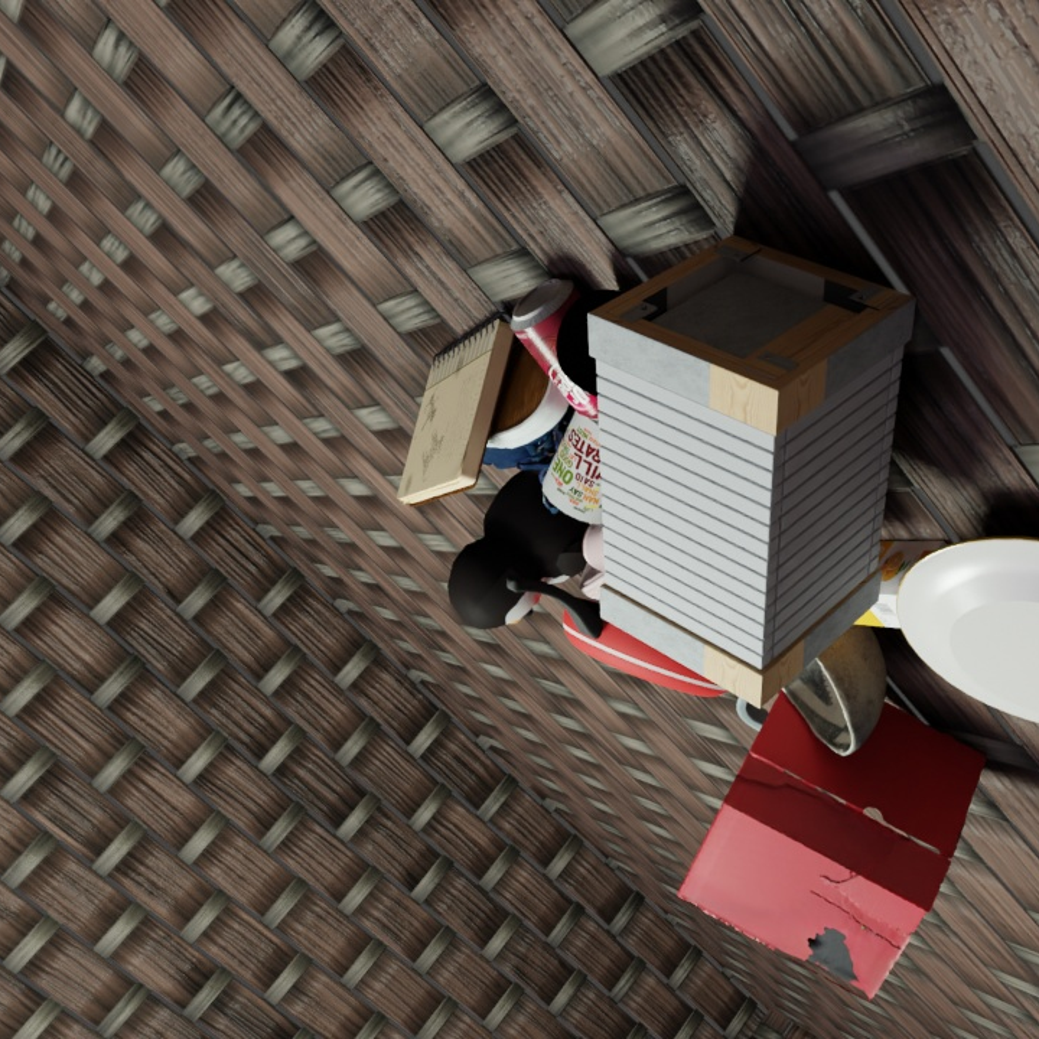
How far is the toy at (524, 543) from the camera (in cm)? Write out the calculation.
Edge pixels: (518, 472), (518, 621)
Physical span: about 16.4 cm
Span in pixels = 621 - 472 = 149 px
Focal length: about 1320 px
Depth = focal length * physical span / span in pixels = 1320 * 16.4 / 149 = 145.3 cm
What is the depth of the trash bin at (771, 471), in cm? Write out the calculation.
Edge pixels: (750, 242), (750, 703)
Physical span: about 30.7 cm
Span in pixels = 703 - 242 = 461 px
Depth = focal length * physical span / span in pixels = 1320 * 30.7 / 461 = 87.9 cm
